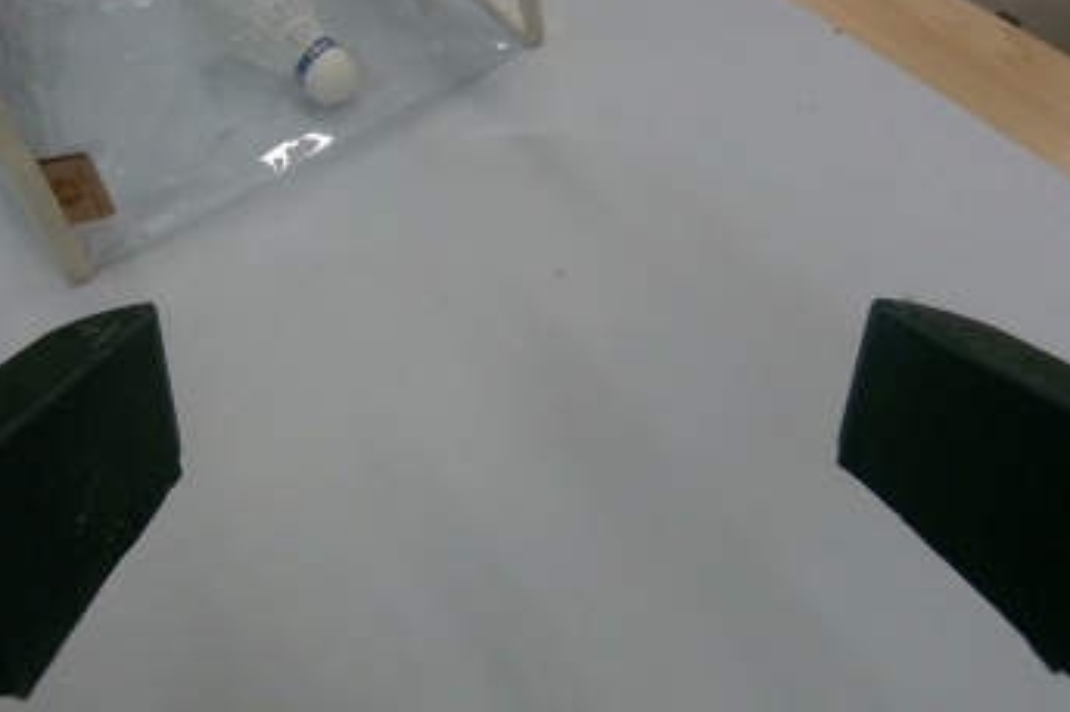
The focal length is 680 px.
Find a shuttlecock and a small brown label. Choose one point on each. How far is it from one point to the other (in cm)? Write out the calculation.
Shuttlecock: at (281, 38), depth ≈ 34.8 cm
Small brown label: at (69, 188), depth ≈ 25.2 cm
Difference in the image plane ≈ 11.2 cm
Depth difference = 34.8 - 25.2 = 9.6 cm
Total distance = √(difference in the image plane² + depth difference²) = √(11.2² + 9.6²) = 14.8 cm
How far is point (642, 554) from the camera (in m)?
0.229
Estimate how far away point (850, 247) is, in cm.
28.0
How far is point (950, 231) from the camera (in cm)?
28.1
